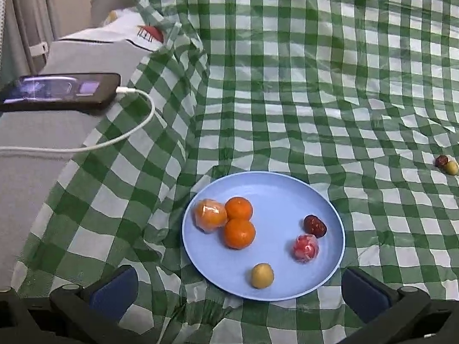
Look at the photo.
Question: Depth to the large orange near x=238, y=231, please. Round it. Say it as you would aloud.
Answer: thirty-seven centimetres

Question: Let's figure out how wide the large orange near x=238, y=231 is. Round it. Say it as you would aloud.
Answer: four centimetres

Question: Give me the width of the light blue plate near x=280, y=199, please. Round it. Say it as you would aloud.
Answer: twenty centimetres

Question: Which is further into the scene, the light blue plate near x=280, y=199 or the smartphone near x=86, y=92?
Answer: the light blue plate

